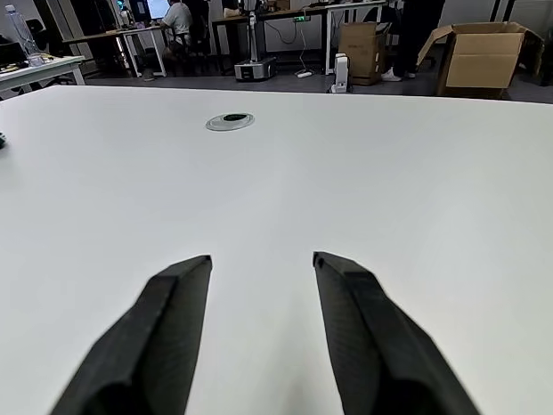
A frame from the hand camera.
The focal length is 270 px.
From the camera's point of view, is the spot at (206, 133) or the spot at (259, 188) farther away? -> the spot at (206, 133)
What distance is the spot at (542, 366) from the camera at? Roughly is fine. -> roughly 12 centimetres
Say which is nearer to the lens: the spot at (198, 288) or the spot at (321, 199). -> the spot at (198, 288)
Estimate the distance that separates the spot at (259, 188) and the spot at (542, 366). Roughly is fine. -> roughly 22 centimetres
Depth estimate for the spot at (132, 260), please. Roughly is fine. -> roughly 20 centimetres
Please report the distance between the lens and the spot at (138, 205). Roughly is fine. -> roughly 25 centimetres
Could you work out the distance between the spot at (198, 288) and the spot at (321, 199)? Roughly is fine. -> roughly 17 centimetres
